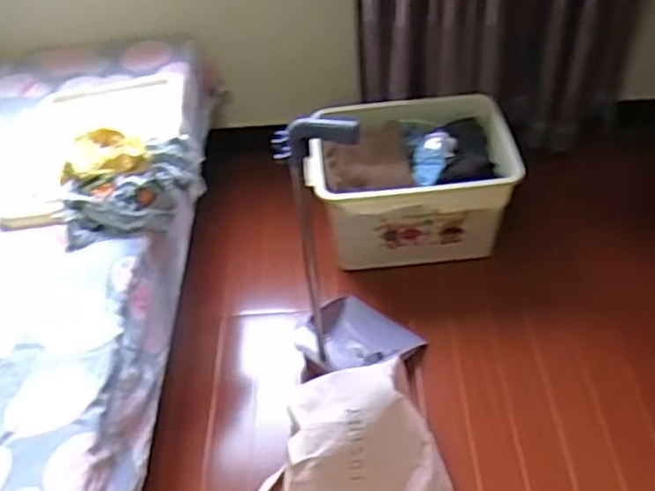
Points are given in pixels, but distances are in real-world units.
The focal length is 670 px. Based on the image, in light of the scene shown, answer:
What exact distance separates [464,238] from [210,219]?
61.6 centimetres

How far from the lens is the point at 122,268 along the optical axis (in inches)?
48.88

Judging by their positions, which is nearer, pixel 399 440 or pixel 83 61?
pixel 399 440

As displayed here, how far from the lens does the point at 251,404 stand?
1.558 meters

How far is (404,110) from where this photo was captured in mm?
1664

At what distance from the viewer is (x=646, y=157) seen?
1.715m

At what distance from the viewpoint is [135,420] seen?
1184 millimetres

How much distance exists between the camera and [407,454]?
1293 millimetres

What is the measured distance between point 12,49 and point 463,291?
1266 mm

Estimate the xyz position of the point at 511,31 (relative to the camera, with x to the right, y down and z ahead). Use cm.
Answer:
(45.8, -53.4, 167.9)

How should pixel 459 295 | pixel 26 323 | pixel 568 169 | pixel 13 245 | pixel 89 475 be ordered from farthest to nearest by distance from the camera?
pixel 568 169 > pixel 459 295 > pixel 13 245 > pixel 26 323 > pixel 89 475

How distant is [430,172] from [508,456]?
64.4 centimetres

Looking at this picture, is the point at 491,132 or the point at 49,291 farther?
the point at 491,132

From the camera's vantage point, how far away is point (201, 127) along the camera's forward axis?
167.9 centimetres

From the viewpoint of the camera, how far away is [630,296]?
154.7 centimetres

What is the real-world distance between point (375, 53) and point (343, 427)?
2.941ft

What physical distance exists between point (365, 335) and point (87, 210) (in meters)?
0.673

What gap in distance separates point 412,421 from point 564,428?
0.335 metres

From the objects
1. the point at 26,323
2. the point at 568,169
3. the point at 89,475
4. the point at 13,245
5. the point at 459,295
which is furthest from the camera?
the point at 568,169

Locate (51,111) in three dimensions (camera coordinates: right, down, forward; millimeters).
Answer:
(-628, -305, 1533)

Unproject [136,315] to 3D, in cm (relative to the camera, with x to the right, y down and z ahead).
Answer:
(-35.7, 13.1, 125.9)

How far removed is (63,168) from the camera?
1.363 m

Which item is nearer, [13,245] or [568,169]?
[13,245]
